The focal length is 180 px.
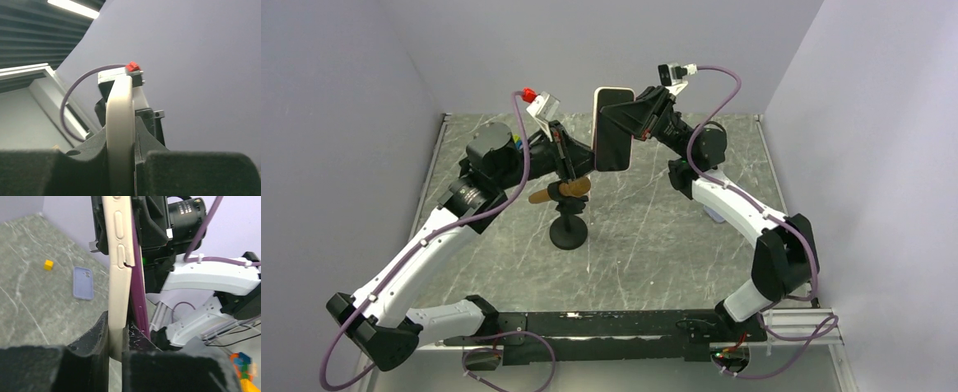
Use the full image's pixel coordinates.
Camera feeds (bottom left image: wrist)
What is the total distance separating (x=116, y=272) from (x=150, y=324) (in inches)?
26.78

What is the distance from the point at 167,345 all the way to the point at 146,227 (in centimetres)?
47.1

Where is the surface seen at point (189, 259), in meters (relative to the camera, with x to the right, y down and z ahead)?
(0.101, -0.061, 0.309)

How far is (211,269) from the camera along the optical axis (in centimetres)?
31.6

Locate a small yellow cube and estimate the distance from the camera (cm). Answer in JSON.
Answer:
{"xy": [48, 264], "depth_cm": 62.5}

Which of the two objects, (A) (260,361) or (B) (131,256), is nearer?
(B) (131,256)

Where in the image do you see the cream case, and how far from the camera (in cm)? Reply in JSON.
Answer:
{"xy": [118, 278], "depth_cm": 9.5}

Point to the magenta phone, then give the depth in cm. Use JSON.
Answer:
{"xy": [139, 302], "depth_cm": 11.7}

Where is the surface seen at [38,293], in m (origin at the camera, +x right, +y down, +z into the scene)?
(-0.301, -0.002, 0.565)

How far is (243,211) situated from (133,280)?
0.659m

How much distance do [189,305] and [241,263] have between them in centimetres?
52.1

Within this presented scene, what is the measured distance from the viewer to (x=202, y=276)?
0.318 m

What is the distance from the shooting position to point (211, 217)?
230 mm

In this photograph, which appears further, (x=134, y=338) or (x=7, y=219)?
(x=7, y=219)

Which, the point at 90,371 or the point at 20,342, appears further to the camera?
the point at 20,342

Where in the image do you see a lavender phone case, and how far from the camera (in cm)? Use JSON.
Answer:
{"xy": [83, 282], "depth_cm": 69.2}

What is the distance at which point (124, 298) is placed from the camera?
10.0cm

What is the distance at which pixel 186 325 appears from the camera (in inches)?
19.58

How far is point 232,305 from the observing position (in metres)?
0.382

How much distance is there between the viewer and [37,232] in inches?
28.41

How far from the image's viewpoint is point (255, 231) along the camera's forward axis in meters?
0.607
